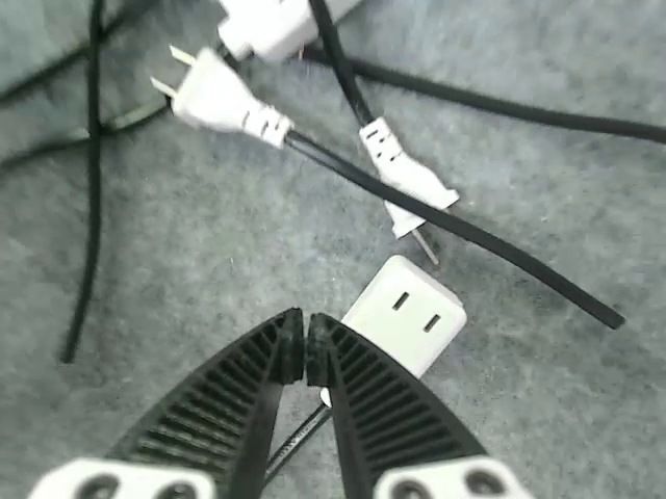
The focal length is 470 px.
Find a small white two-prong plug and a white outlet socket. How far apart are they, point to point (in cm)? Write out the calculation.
Small white two-prong plug: at (409, 189), depth ≈ 16.6 cm
White outlet socket: at (404, 315), depth ≈ 15.4 cm
Offset across the image ≈ 4.3 cm
Depth offset = 16.6 - 15.4 = 1.2 cm
Total distance = sqrt(offset across the image^2 + depth offset^2) = sqrt(4.3^2 + 1.2^2) = 4.5 cm
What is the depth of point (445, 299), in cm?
15.3
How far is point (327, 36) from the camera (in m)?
0.157
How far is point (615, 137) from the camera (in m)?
0.171
